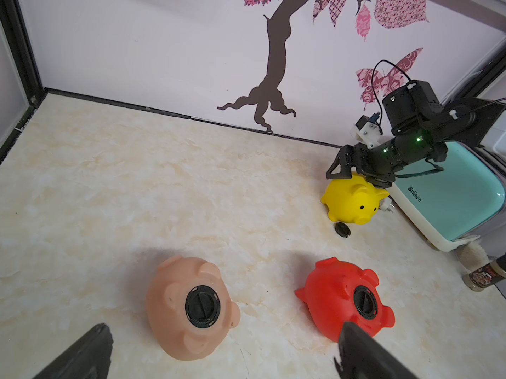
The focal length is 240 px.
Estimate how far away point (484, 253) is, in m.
0.58
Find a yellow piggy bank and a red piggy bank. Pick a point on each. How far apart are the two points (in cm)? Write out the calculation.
Yellow piggy bank: pixel (351, 198), depth ~ 52.3 cm
Red piggy bank: pixel (339, 293), depth ~ 34.0 cm
Offset in the image plane ~ 17.6 cm
Depth offset = 52.3 - 34.0 = 18.3 cm
Distance = sqrt(offset in the image plane**2 + depth offset**2) = sqrt(17.6**2 + 18.3**2) = 25.4 cm
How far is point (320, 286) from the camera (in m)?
0.36
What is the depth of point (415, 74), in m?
0.70
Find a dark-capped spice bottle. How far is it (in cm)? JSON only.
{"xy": [494, 271], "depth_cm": 51.6}
